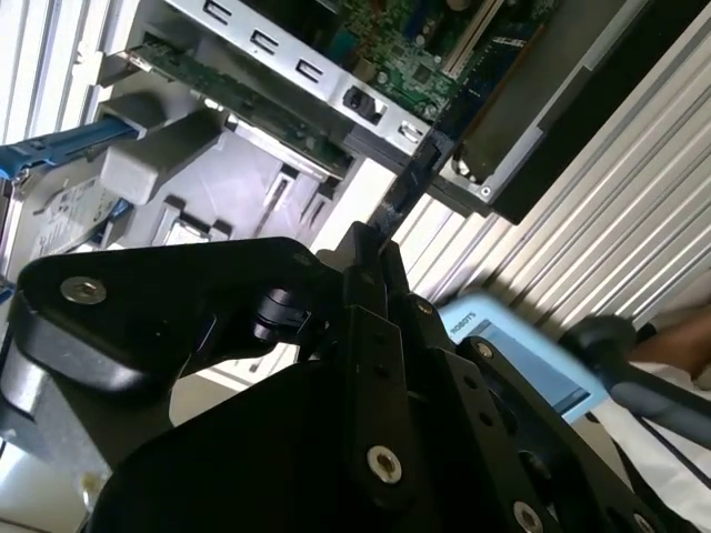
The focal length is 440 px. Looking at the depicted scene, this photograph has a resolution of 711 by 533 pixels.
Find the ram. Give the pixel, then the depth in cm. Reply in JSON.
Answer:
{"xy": [406, 189], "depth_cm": 15.2}

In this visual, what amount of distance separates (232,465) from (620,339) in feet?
1.66

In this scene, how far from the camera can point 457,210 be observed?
263 mm

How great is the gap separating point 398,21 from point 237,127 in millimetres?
143

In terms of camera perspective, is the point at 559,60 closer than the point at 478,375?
No

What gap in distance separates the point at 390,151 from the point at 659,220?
318 millimetres

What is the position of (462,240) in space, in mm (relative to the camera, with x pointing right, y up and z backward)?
(104, 24, -423)

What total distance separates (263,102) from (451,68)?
0.476ft

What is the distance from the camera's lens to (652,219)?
40.9 cm

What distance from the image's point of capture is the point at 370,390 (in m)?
0.07

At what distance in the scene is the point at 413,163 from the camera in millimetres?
154

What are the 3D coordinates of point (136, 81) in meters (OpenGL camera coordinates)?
(-0.178, 0.150, -0.355)

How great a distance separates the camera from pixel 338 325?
9.6 cm

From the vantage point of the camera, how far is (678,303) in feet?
2.43

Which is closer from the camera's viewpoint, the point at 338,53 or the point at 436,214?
the point at 338,53

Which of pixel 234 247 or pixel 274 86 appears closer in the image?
pixel 234 247

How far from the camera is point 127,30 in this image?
245 mm

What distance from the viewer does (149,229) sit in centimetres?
41.0
